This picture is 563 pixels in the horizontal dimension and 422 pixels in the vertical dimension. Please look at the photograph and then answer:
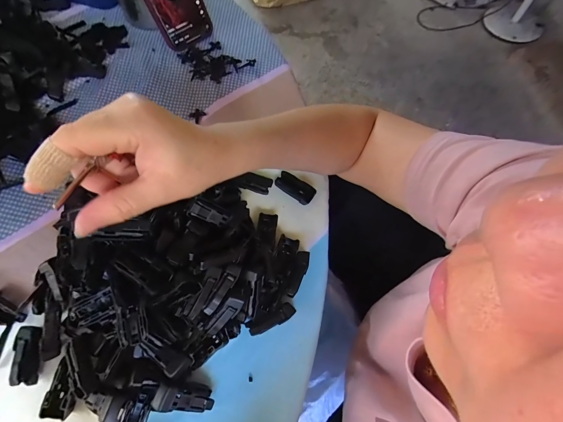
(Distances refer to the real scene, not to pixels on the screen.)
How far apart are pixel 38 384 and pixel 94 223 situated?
0.617ft

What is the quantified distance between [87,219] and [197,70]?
1.028 ft

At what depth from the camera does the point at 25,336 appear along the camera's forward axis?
0.248 meters

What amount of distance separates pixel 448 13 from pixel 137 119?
2.473 metres

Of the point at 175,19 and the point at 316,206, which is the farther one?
the point at 175,19

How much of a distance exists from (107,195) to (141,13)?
39.6 centimetres

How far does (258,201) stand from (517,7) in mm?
2421

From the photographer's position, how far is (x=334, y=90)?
1.428 meters

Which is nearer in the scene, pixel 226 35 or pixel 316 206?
pixel 316 206

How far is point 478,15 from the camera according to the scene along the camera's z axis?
1.923m

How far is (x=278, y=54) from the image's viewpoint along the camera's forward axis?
1.429 ft

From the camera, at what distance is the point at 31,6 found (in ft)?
1.484

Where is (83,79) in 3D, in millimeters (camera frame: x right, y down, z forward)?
(-272, -180, 393)

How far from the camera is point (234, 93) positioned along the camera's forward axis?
0.389 meters

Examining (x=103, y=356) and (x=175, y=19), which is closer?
(x=103, y=356)

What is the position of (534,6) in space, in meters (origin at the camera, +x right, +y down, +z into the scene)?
(1.517, -1.228, 1.715)

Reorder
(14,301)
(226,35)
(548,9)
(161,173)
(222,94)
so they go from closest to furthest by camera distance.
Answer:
(161,173) → (14,301) → (222,94) → (226,35) → (548,9)

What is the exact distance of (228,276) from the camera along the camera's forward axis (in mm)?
236

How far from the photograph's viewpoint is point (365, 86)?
1.530 meters

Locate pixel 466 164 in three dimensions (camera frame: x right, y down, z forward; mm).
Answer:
(156, -39, 241)

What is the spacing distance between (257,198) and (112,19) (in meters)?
0.394

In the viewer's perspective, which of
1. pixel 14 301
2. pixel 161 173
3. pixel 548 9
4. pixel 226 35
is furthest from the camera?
pixel 548 9

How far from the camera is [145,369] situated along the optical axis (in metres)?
0.241
